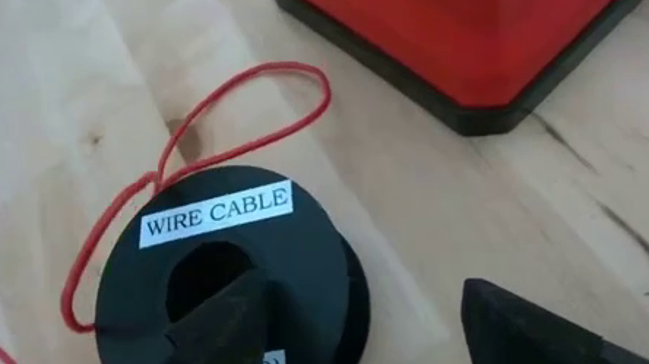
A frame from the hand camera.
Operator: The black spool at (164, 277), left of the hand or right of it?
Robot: left
